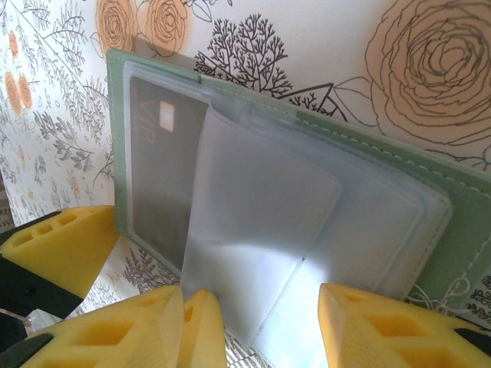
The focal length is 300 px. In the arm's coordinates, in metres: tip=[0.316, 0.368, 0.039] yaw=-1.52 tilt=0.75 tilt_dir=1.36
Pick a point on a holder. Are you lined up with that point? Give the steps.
Holder: at (460, 222)
Going straight down, the gripper lands at: (281, 276)
Gap right in the picture ≈ 0.048 m
Gap up in the picture ≈ 0.031 m
Picture right, in the arm's axes = (cos(yaw), sin(yaw)) = (cos(-1.52), sin(-1.52)) = (0.051, -0.999)
Picture up, in the arm's axes = (-sin(yaw), cos(yaw)) = (0.999, 0.051)
Move = gap right * picture right + gap up * picture up = 0.048 * (0.051, -0.999) + 0.031 * (0.999, 0.051) = (0.033, -0.046) m
New position = tip + move = (0.316, 0.368) + (0.033, -0.046) = (0.349, 0.322) m
Length of the move = sqrt(0.033^2 + (-0.046)^2) = 0.057 m
Lined up (within 0.02 m)? 0.057 >= 0.02, so no
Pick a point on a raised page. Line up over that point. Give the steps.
Raised page: at (253, 230)
Going straight down, the gripper lands at: (281, 276)
Gap right in the picture ≈ -0.010 m
Gap up in the picture ≈ 0.016 m
Picture right, in the arm's axes = (cos(yaw), sin(yaw)) = (cos(-1.52), sin(-1.52)) = (0.051, -0.999)
Picture up, in the arm's axes = (-sin(yaw), cos(yaw)) = (0.999, 0.051)
Move = gap right * picture right + gap up * picture up = -0.010 * (0.051, -0.999) + 0.016 * (0.999, 0.051) = (0.015, 0.011) m
New position = tip + move = (0.316, 0.368) + (0.015, 0.011) = (0.331, 0.379) m
Length of the move = sqrt(0.015^2 + 0.011^2) = 0.019 m
Already lined up (within 0.02 m)? 0.019 < 0.02, so yes
